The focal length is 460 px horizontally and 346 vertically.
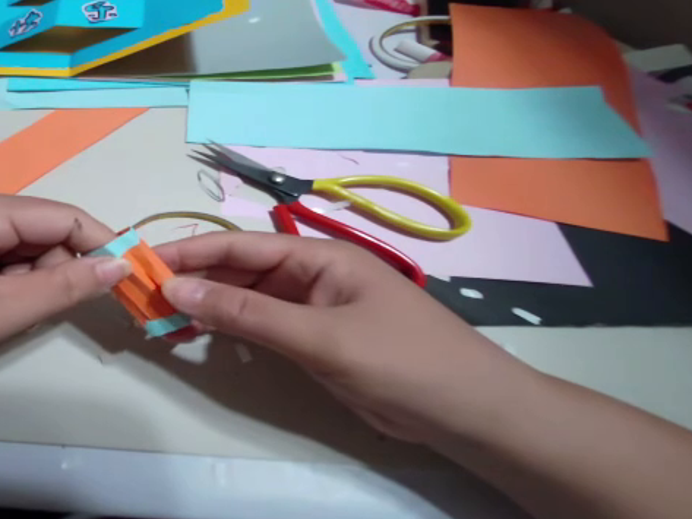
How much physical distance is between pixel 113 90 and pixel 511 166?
0.274m

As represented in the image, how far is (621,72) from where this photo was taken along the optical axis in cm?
43.8

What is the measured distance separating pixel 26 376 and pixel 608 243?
13.00 inches

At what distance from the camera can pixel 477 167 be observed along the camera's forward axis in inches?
14.35

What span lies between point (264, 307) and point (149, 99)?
0.804ft

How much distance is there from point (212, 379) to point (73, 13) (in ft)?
1.141

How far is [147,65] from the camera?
12.61 inches

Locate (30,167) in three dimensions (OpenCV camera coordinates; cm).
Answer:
(-18.9, -7.3, 24.9)

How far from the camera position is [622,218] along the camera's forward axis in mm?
372

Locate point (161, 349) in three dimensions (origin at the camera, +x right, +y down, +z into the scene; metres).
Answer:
(-0.085, 0.065, 0.236)

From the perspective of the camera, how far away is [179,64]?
33.0 cm

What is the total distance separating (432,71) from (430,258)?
22.3 cm

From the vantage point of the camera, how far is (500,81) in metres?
0.411

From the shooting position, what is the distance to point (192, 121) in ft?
1.018

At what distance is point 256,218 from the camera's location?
291mm

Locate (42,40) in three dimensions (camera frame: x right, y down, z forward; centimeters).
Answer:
(-21.5, -23.0, 28.2)

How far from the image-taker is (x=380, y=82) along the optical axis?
1.281 feet

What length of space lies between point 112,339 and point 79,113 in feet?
0.699
